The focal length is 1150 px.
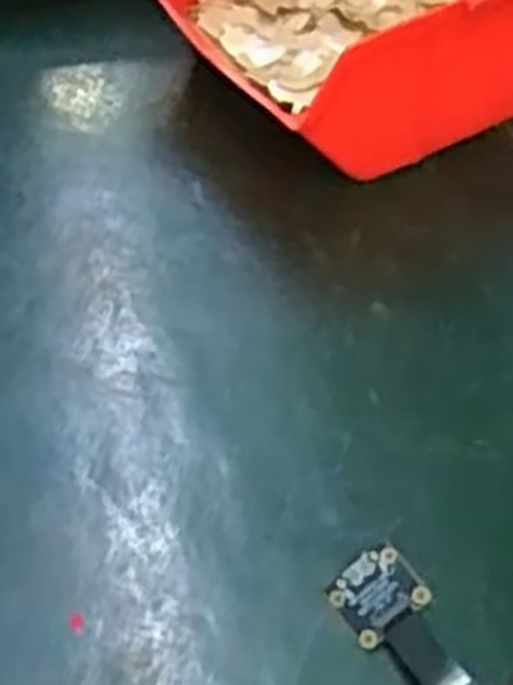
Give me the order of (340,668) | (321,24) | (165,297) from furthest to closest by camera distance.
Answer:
(321,24) > (165,297) > (340,668)

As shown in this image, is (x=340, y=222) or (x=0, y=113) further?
(x=0, y=113)

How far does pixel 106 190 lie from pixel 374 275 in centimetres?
9.7

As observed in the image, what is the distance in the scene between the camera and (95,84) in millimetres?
434

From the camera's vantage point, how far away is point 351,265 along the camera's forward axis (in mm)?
370

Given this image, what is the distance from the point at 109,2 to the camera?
442 mm

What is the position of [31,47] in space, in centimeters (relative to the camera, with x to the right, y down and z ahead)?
(-8.9, -11.7, 44.6)

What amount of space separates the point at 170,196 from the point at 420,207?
8.4 centimetres

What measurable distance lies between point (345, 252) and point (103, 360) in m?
0.088

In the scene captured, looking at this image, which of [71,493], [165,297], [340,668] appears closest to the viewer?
[340,668]

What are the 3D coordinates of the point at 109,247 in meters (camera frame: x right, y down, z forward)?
(-0.048, -0.031, 0.374)

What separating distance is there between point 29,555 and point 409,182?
0.182 meters

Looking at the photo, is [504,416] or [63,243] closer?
[504,416]

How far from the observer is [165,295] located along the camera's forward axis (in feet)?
1.181

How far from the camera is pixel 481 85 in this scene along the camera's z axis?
377 mm

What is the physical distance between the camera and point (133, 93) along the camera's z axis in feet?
1.409

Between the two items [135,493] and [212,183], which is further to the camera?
[212,183]

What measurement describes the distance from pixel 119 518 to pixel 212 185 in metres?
0.135

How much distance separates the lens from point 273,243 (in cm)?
37.6

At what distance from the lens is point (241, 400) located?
1.085 ft

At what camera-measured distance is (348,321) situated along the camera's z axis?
0.353 meters

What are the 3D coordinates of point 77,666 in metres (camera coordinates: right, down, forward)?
(-0.043, 0.078, 0.280)

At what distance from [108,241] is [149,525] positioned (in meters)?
0.110
